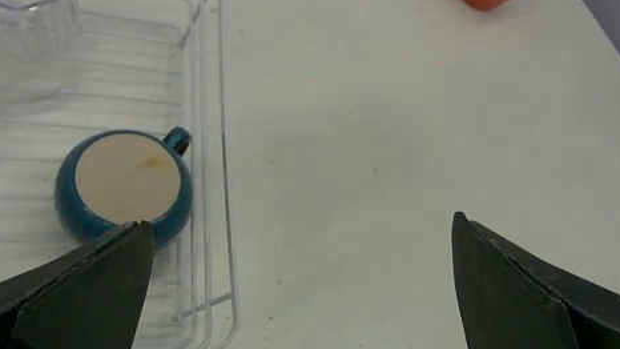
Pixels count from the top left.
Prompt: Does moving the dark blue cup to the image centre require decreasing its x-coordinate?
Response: No.

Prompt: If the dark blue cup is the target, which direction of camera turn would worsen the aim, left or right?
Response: Right.

